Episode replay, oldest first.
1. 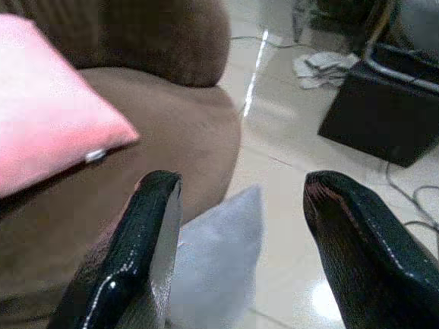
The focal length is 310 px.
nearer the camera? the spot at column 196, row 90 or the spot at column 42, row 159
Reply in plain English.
Out of the spot at column 196, row 90 and the spot at column 42, row 159, closest to the camera is the spot at column 42, row 159.

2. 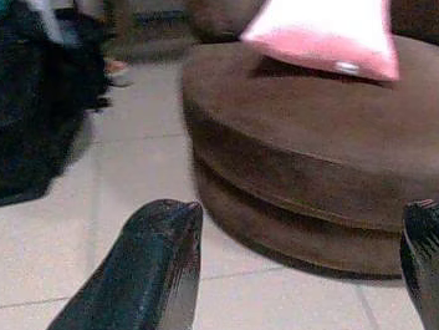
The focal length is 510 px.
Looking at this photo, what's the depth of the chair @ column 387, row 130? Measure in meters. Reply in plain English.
The distance between the lens and the chair @ column 387, row 130 is 0.811 m.

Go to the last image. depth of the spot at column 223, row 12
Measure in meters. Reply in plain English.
The camera sees the spot at column 223, row 12 at a depth of 1.017 m.

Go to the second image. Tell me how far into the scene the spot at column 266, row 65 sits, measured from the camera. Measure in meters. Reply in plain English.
The spot at column 266, row 65 lies at roughly 0.921 m from the camera.

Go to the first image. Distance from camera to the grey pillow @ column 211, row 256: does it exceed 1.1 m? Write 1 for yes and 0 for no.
0

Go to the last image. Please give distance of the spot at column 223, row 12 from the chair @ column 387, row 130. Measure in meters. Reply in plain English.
Measured in 3D, the distance from the spot at column 223, row 12 to the chair @ column 387, row 130 is 0.418 m.

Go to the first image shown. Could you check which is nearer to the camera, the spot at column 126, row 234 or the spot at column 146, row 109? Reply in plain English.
Out of the spot at column 126, row 234 and the spot at column 146, row 109, closest to the camera is the spot at column 126, row 234.

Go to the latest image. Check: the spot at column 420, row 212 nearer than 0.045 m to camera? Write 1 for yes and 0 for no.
0

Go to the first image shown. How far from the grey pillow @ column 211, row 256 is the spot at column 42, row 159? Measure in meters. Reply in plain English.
Measured in 3D, the distance from the spot at column 42, row 159 to the grey pillow @ column 211, row 256 is 0.290 m.

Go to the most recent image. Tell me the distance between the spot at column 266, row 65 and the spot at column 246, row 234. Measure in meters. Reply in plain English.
The distance from the spot at column 266, row 65 to the spot at column 246, row 234 is 0.328 m.

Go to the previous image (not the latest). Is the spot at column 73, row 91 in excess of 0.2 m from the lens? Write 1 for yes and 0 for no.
1

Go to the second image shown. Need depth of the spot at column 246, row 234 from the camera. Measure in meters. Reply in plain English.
The camera is separated from the spot at column 246, row 234 by 0.995 m.

